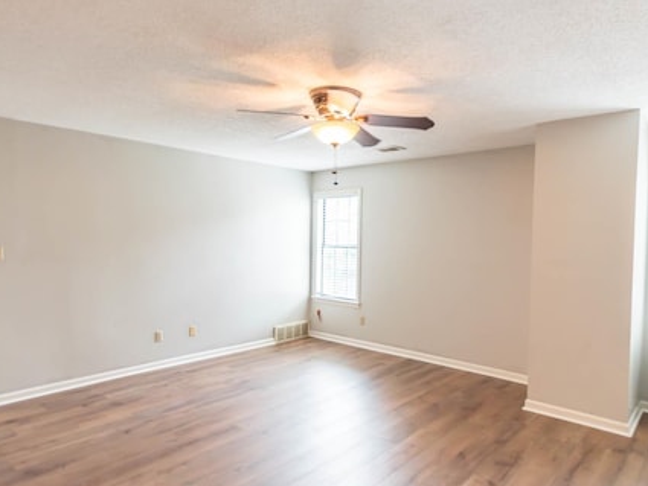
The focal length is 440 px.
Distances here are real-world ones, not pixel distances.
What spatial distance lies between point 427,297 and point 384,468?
2.80 metres

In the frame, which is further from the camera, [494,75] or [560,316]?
[560,316]

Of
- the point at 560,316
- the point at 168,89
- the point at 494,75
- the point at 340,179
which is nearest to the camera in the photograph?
the point at 494,75

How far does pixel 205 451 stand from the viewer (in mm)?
3280

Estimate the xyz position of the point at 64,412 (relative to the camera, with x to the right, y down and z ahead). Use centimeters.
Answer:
(-223, 145, 400)

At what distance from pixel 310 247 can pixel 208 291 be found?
1.88m

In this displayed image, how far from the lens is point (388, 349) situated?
19.5 feet

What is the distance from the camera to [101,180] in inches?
187

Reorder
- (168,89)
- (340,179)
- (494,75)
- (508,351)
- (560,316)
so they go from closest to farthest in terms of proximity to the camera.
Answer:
1. (494,75)
2. (168,89)
3. (560,316)
4. (508,351)
5. (340,179)

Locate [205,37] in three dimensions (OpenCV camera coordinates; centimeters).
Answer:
(-62, -109, 231)

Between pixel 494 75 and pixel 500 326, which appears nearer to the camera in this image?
pixel 494 75

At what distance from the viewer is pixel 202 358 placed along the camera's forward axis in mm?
5575

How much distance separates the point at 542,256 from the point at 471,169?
1.62m

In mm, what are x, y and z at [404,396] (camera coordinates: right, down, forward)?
(802, 1499, 4330)

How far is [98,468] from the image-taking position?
10.1 ft

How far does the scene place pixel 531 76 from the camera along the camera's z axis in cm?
270

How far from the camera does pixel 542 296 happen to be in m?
3.84

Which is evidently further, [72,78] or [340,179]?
[340,179]

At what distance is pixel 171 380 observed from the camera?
4.84 meters

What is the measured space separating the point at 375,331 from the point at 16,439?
3.99 metres

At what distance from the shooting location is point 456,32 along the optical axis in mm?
2133

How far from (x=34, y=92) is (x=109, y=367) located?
2868 mm

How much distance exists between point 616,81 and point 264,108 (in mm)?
2550
